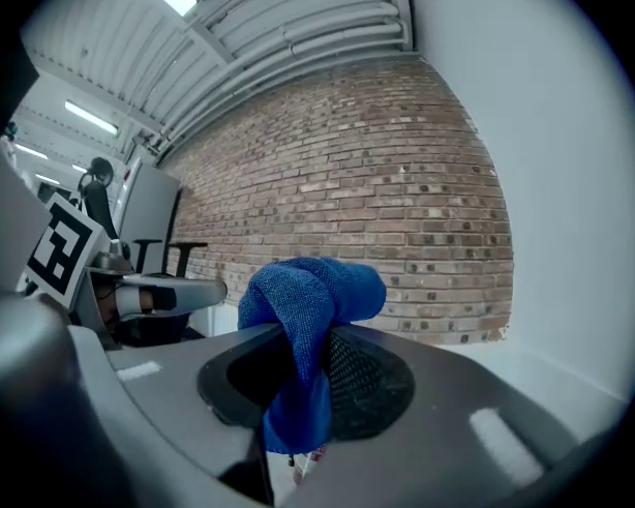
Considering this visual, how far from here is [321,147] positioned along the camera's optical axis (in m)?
0.75

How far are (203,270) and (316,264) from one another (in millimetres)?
1188

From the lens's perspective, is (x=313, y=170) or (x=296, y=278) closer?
(x=296, y=278)

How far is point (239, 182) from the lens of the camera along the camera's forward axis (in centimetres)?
93.0

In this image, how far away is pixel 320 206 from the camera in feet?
2.35

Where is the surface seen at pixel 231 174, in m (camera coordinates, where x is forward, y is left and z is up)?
(0.976, 0.637, 0.586)

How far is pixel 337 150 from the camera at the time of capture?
0.72 metres

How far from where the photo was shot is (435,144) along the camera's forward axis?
1.807ft

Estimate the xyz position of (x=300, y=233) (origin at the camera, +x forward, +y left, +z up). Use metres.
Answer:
(0.736, 0.082, 0.099)

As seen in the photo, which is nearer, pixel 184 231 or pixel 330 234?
pixel 330 234

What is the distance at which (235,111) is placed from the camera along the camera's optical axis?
3.759ft

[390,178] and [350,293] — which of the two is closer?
[350,293]

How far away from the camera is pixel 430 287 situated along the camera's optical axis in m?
0.53

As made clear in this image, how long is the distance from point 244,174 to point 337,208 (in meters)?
0.72

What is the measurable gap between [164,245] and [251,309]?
183.9 cm

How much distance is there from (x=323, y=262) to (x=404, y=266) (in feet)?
1.90

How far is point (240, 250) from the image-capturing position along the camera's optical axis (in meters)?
0.85

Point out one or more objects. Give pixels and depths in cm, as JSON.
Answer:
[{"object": "cloth", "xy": [310, 297], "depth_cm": 9.3}]
